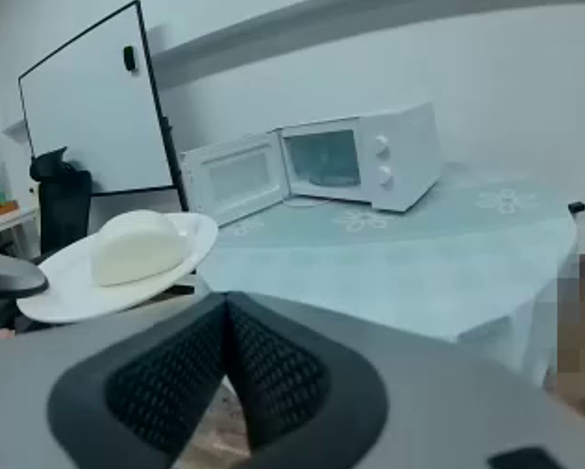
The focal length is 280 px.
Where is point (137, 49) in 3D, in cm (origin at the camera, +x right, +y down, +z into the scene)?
(-66.5, -79.6, 91.5)

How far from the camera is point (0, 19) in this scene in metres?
1.079

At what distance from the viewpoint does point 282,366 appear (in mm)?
90

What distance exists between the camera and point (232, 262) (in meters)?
0.660

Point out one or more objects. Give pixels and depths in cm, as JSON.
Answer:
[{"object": "plate", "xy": [65, 291], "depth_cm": 17.6}, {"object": "microwave", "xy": [345, 160], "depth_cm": 87.0}]

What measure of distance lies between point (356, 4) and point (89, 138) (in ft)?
4.895

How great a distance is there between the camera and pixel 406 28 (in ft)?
3.185

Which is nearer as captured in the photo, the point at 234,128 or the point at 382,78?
the point at 382,78

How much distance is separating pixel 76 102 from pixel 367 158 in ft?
4.843

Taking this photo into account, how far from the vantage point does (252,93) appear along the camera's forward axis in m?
1.204

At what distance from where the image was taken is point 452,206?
0.717 metres

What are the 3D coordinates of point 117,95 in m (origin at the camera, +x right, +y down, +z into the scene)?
(-0.818, -0.627, 1.029)

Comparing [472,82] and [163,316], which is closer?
[163,316]

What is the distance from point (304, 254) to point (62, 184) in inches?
58.07

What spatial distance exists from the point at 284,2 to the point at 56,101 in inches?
55.39

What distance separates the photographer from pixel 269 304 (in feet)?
0.359

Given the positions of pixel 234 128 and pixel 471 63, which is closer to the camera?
pixel 471 63

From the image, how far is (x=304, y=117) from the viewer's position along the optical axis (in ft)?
3.982
